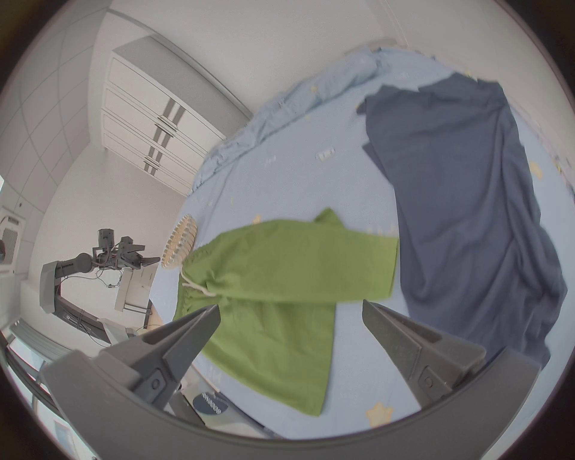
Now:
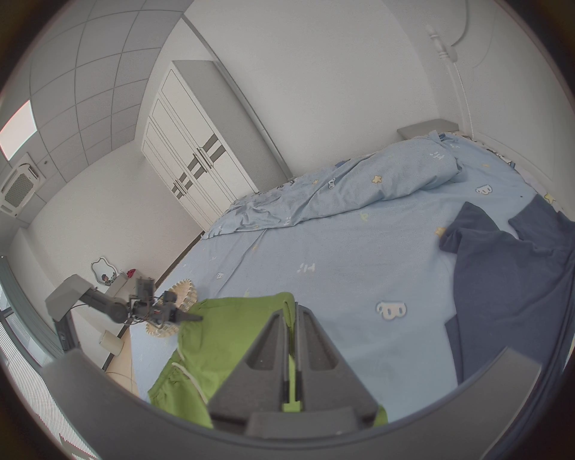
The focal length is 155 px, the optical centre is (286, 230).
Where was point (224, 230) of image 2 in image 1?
[204, 177]
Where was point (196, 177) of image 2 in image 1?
[164, 146]
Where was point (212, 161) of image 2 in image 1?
[175, 124]
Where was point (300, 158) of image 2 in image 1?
[259, 98]
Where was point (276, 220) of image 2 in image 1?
[244, 146]
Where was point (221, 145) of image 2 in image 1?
[180, 106]
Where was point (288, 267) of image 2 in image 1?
[258, 167]
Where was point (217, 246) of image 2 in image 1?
[202, 191]
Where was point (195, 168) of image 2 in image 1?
[161, 137]
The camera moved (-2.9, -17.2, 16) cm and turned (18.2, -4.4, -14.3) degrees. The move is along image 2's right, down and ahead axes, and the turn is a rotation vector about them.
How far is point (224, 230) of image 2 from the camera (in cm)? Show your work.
Match in image 1: (204, 177)
Lens distortion: too large to triangulate
Depth ~ 99.4 cm
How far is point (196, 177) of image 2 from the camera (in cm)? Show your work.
Match in image 1: (164, 146)
Lens distortion: too large to triangulate
Depth ~ 155.3 cm
